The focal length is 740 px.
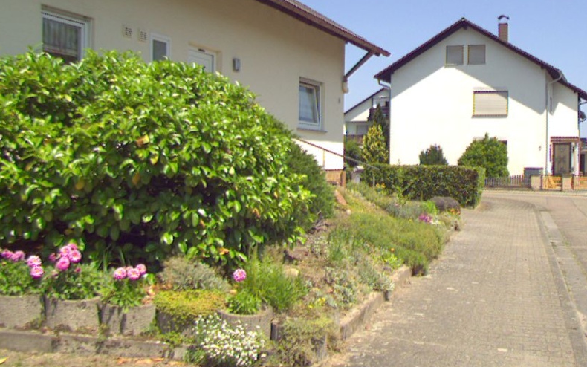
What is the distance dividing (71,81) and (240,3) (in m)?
7.73

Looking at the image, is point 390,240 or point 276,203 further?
point 390,240

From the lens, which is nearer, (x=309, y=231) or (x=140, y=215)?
(x=140, y=215)

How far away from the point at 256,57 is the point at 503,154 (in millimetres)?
27364

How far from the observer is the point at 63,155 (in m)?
5.62

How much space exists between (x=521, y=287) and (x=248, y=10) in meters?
7.84

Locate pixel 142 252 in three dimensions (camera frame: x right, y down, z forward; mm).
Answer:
(-1197, 528, 6039)

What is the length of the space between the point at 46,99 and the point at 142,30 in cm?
503

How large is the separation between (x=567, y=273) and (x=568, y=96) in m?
37.6

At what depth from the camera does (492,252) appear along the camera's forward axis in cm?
1185

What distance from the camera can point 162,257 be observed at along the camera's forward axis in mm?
5800

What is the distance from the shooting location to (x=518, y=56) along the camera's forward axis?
134 ft

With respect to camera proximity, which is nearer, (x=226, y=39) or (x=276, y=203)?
(x=276, y=203)

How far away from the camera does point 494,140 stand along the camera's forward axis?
3894 centimetres

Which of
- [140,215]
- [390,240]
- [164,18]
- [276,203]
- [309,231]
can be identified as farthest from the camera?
[164,18]

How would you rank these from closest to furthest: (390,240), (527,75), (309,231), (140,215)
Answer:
(140,215) → (309,231) → (390,240) → (527,75)

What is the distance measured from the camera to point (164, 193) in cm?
571

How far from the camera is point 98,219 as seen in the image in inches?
226

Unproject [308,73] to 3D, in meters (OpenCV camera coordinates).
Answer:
(0.36, -2.37, 16.60)

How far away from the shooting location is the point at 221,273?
5.97m

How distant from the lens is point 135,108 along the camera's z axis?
568cm

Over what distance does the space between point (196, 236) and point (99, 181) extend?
877 mm

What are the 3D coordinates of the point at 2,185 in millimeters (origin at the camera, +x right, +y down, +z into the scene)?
(-2179, 10, 5776)
